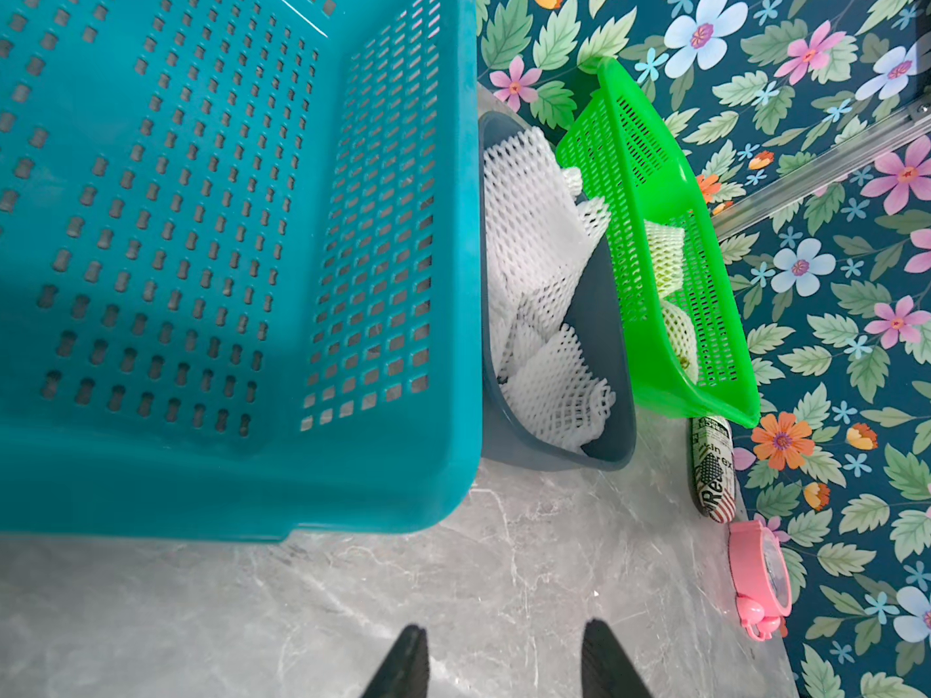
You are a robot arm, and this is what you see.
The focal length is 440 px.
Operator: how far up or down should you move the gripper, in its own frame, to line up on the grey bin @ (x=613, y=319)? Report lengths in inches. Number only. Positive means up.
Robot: -1.1
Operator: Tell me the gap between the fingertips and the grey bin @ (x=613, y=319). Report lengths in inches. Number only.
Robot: 12.4
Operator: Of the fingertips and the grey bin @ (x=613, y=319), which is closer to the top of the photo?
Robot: the grey bin @ (x=613, y=319)
